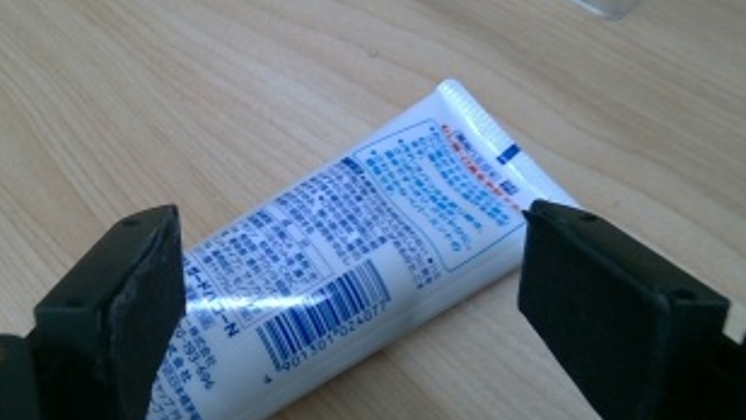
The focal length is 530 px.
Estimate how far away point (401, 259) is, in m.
0.126
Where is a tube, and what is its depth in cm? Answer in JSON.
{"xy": [368, 235], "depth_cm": 12.7}
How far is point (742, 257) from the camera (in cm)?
14.9
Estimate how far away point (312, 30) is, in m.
0.191
